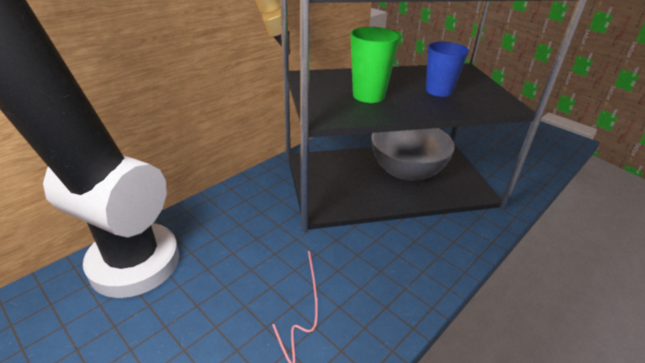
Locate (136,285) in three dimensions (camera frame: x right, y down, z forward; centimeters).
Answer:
(-27.1, 15.3, 59.9)

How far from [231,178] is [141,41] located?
354mm

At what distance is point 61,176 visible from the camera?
493 mm

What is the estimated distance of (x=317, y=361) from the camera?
1.762 ft

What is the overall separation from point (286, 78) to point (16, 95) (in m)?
0.469

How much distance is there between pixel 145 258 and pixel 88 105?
0.823ft

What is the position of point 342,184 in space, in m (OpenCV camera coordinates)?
(0.042, 0.006, 0.829)

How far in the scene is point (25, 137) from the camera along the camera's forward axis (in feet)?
1.475

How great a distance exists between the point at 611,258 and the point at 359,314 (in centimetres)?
180.8

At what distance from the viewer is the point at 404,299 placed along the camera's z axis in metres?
0.619

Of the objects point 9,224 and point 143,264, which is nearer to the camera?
point 143,264

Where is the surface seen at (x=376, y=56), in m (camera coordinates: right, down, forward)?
(0.086, -0.198, 0.639)

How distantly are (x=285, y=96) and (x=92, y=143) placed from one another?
0.416 m

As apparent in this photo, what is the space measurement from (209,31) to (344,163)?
1.513 ft

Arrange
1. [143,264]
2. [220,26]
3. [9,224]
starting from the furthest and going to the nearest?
[220,26]
[9,224]
[143,264]

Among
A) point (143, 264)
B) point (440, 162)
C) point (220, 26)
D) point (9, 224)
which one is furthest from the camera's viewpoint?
point (220, 26)

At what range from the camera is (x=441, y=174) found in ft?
2.839

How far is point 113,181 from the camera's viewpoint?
508 mm

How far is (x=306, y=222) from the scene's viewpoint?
718 millimetres

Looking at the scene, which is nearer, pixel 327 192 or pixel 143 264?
pixel 143 264

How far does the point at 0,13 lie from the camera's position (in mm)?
360

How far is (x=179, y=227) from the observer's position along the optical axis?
0.733m

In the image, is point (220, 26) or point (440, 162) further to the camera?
point (220, 26)
